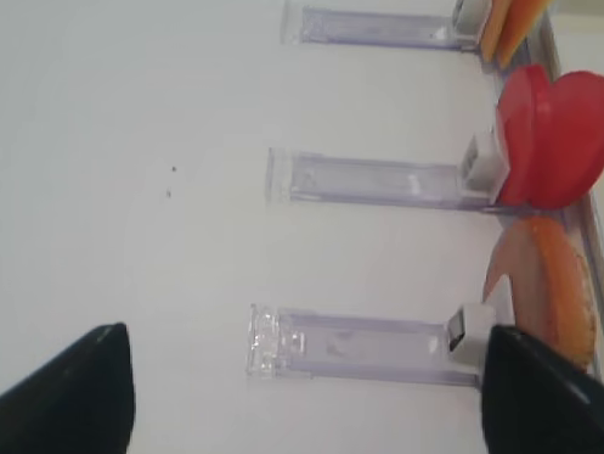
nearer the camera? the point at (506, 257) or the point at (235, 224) The point at (506, 257)
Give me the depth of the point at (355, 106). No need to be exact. 429 millimeters
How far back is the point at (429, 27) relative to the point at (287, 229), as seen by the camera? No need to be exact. 101 millimeters
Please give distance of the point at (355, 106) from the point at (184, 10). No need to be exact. 169 millimeters
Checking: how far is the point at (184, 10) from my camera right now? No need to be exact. 482 millimeters
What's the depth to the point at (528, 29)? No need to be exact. 420 millimeters
